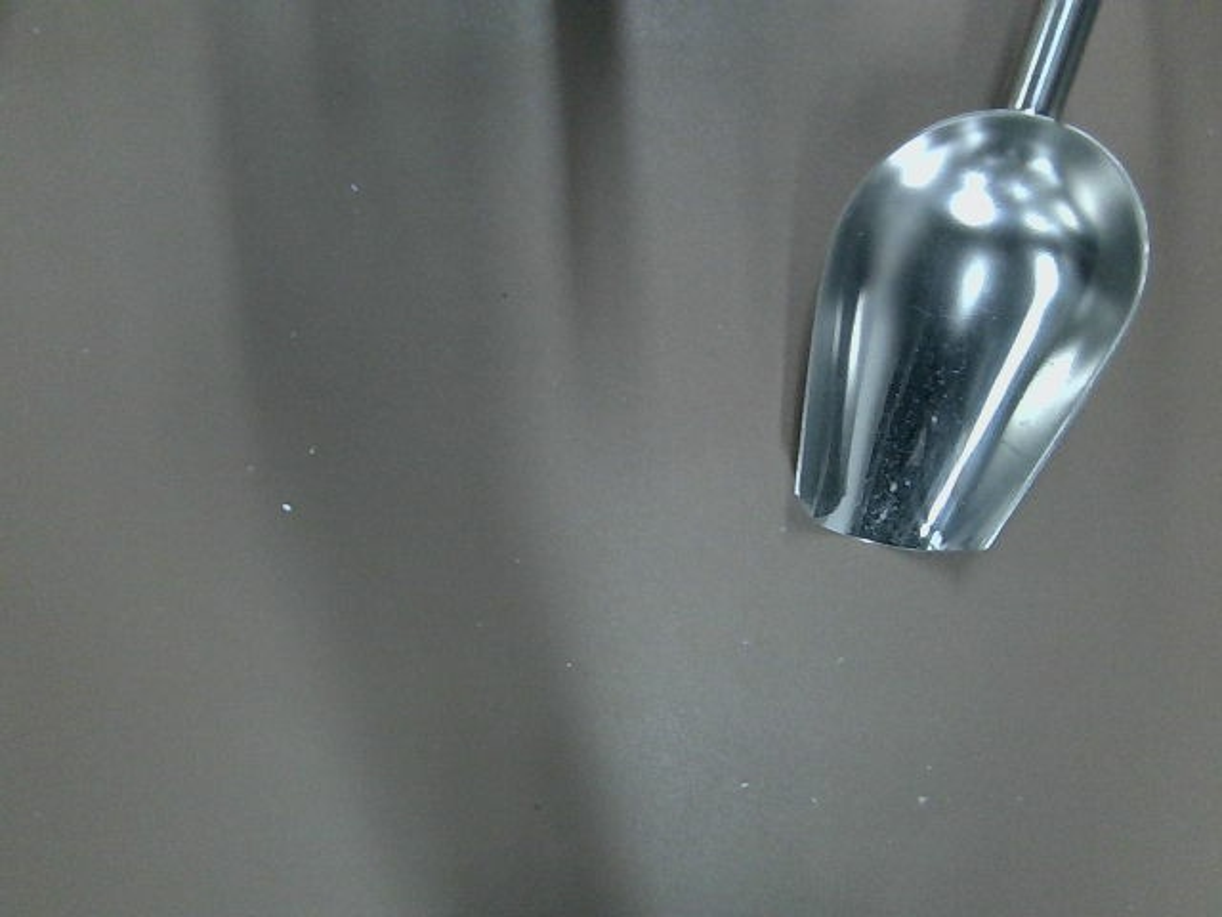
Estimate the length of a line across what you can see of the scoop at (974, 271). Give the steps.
Physical size ~ 9.7 cm
Endpoints: (852, 197), (1110, 353)
Apparent size = sqrt((1110 - 852)**2 + (353 - 197)**2) = 301 px
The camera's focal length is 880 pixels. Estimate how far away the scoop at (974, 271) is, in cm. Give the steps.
Distance = focal length * physical size / apparent size = 880 * 9.7 / 301 = 28.4 cm
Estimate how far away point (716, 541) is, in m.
0.32
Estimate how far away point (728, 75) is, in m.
0.30
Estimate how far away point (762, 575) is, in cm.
32.5
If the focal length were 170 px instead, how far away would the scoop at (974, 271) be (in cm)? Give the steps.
Distance = focal length * physical size / apparent size = 170 * 9.7 / 301 = 5.5 cm
